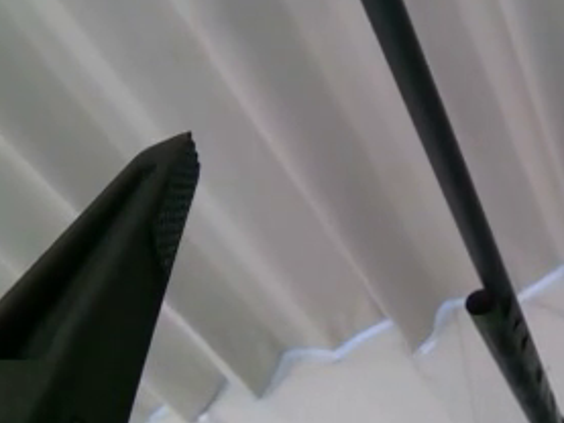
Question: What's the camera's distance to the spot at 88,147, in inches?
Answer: 44.2 in

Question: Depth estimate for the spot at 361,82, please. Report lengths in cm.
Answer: 107.5 cm

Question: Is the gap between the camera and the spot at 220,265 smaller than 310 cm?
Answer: Yep

